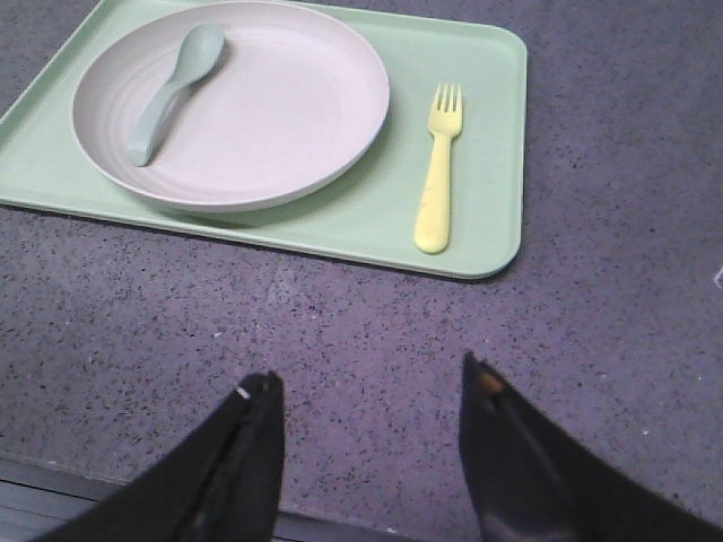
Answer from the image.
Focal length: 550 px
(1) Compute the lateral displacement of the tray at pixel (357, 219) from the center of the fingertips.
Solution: left: 0.2 inches
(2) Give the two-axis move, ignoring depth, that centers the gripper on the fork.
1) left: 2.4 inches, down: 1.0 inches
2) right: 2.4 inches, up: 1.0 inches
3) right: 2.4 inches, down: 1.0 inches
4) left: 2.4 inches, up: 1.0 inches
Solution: 2
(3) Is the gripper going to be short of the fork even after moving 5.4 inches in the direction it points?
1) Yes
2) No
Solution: 1
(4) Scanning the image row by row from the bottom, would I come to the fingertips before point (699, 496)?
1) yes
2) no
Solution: 2
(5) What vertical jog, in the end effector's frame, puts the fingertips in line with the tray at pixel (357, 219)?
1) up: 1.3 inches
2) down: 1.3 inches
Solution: 2
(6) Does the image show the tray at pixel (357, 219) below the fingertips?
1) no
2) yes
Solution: 1
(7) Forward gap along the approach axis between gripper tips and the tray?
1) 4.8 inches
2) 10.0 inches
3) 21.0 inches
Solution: 2
